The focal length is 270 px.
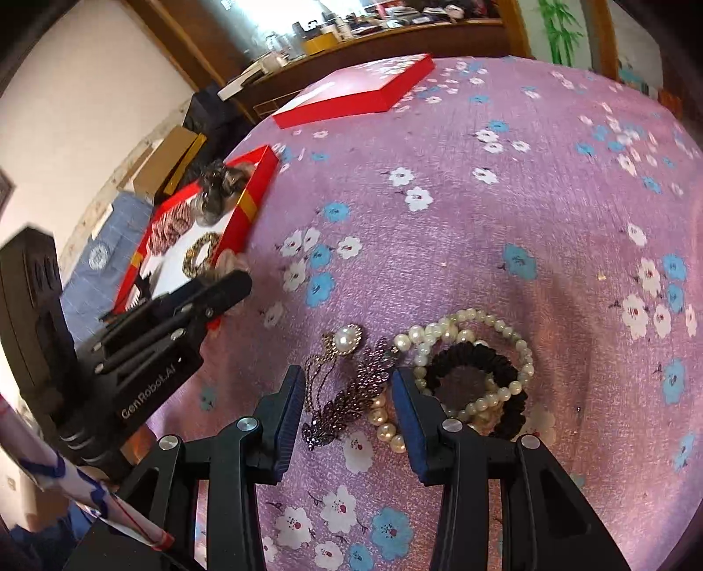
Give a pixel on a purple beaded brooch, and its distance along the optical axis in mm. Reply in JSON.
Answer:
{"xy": [352, 400], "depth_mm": 135}

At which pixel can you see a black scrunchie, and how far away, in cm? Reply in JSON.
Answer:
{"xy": [475, 382], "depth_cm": 11.6}

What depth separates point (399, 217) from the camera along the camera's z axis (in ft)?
0.623

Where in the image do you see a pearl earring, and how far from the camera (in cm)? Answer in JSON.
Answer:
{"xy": [348, 338], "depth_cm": 15.6}

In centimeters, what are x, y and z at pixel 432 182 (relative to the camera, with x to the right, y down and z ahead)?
(6.9, -9.8, 19.6)

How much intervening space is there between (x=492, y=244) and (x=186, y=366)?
7.11 inches

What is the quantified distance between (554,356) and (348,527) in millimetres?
136

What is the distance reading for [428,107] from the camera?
0.872 feet

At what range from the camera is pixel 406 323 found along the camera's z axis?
149 mm

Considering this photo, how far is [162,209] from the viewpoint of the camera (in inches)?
15.78

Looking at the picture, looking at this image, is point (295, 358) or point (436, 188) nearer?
point (295, 358)

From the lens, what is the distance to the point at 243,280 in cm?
15.9

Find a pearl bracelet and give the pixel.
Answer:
(466, 334)

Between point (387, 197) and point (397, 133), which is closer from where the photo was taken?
point (387, 197)

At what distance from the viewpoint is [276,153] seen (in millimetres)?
360

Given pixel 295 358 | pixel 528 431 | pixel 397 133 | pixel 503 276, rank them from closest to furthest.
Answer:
pixel 528 431 < pixel 503 276 < pixel 295 358 < pixel 397 133

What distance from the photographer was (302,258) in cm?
20.9

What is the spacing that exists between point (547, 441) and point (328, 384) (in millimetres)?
122

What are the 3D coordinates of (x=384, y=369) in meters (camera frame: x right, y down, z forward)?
(0.019, 0.034, 0.135)

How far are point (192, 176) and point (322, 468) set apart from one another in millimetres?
1174

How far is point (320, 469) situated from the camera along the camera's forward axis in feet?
0.413
